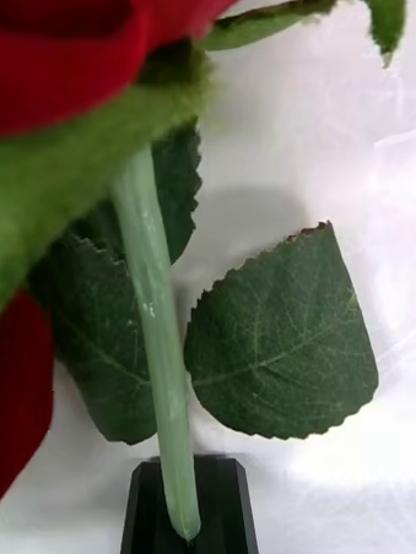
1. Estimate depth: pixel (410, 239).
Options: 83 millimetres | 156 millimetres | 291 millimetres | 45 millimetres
83 millimetres
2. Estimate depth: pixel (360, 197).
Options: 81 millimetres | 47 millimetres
81 millimetres
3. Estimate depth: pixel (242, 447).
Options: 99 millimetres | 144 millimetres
99 millimetres
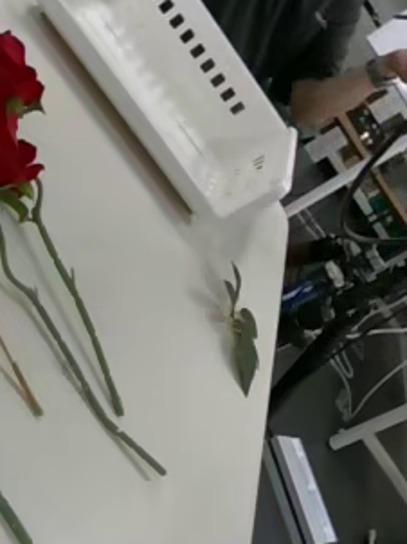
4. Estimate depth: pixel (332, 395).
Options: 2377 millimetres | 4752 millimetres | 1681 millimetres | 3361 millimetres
3361 millimetres
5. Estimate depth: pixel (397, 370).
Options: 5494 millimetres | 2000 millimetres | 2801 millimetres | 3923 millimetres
3923 millimetres
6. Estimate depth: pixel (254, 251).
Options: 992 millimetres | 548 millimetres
992 millimetres
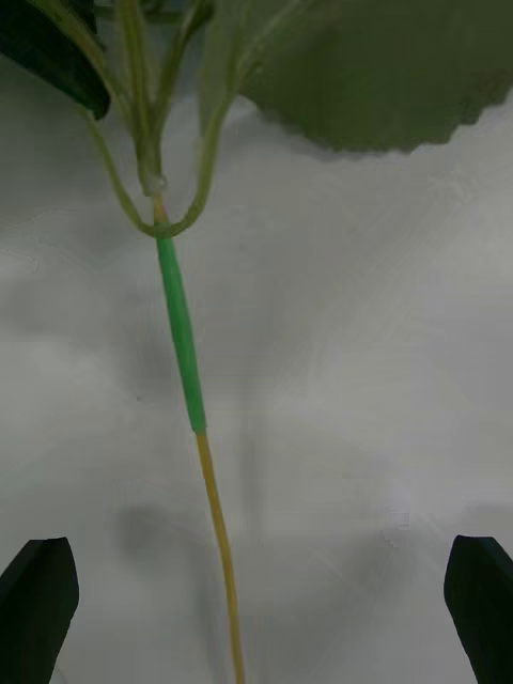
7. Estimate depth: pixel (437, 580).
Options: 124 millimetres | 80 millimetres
124 millimetres
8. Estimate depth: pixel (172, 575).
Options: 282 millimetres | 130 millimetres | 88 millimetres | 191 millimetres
130 millimetres
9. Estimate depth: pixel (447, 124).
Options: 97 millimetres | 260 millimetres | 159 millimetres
97 millimetres
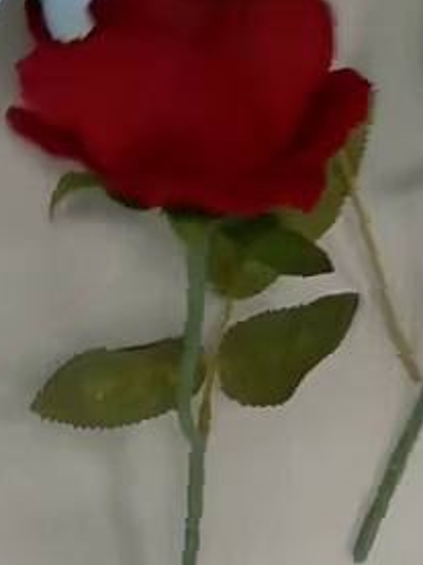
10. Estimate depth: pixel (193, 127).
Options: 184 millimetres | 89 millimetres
184 millimetres
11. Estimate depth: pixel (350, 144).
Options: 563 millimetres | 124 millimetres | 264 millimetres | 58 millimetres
264 millimetres
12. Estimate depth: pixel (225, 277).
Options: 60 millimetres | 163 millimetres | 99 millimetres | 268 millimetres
268 millimetres
